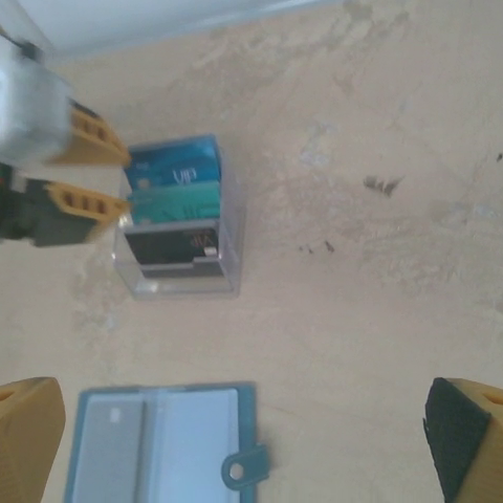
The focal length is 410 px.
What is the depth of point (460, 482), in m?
0.08
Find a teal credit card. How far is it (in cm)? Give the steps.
Pixel: (195, 201)
Edge pixels: (173, 185), (176, 220)
Apparent span = √((176 − 173)² + (220 − 185)²) = 35 px
Actual span ≈ 3.0 cm
Depth = focal length × actual span / apparent span = 410 × 3.0 / 35 = 35.1 cm
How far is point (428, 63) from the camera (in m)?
0.41
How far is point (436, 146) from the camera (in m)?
0.37
